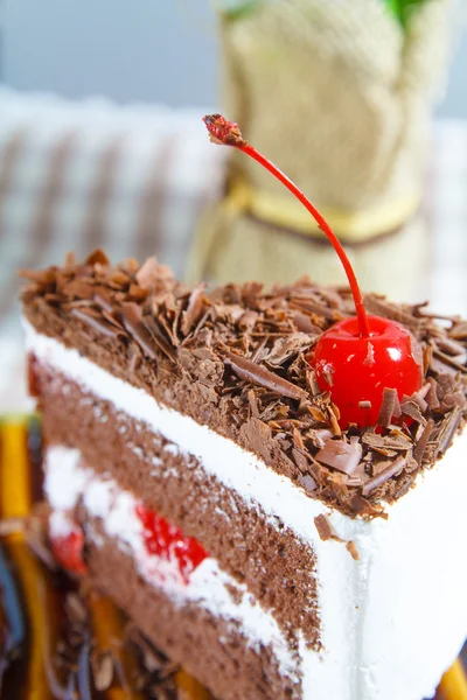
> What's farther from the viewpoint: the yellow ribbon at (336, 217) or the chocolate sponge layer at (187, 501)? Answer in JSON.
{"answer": "yellow ribbon"}
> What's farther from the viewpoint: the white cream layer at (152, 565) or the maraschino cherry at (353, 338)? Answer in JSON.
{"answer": "white cream layer"}
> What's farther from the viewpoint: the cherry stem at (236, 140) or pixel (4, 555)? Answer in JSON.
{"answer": "pixel (4, 555)"}
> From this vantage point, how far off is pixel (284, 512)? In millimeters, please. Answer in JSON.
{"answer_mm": 239}
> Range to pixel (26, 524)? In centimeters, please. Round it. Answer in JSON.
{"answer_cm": 34}
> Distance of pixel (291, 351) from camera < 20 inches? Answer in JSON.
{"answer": true}
